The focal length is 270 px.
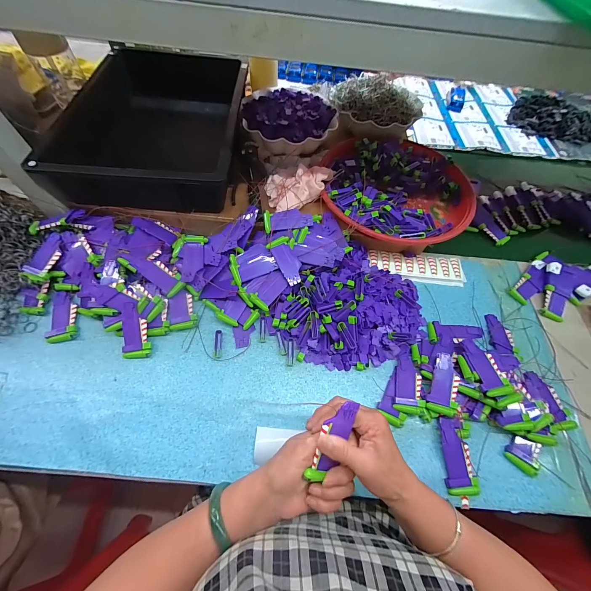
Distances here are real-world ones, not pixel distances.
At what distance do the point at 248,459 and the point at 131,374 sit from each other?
22.6 cm

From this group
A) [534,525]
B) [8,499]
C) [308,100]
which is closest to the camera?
[8,499]

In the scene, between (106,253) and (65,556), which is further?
(65,556)

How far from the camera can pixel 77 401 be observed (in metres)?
0.400

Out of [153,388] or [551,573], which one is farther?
[551,573]

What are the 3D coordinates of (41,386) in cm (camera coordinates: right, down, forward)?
(-38.8, 13.9, 40.8)

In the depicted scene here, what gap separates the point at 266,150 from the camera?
59.3 centimetres

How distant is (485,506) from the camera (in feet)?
1.223

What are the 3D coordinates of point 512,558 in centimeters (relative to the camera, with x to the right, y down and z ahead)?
(24.1, 29.3, 29.7)

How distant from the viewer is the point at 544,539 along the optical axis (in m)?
0.686

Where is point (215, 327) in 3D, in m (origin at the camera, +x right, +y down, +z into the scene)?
(-0.141, 0.057, 0.469)

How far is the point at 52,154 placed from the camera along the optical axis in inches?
18.02

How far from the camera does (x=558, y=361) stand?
1.559ft

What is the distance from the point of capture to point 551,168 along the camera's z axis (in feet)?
2.455

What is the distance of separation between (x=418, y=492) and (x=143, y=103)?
0.908 m

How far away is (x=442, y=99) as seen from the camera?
3.087 ft

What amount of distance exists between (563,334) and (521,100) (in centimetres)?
94.5

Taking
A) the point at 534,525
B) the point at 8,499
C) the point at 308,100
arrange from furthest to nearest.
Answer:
the point at 534,525, the point at 308,100, the point at 8,499

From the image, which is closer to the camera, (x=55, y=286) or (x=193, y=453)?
(x=193, y=453)

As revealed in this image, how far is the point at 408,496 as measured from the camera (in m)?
0.274

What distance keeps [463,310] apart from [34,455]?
72.7 centimetres

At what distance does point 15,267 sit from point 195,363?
347mm

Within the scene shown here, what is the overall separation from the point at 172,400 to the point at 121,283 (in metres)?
0.208
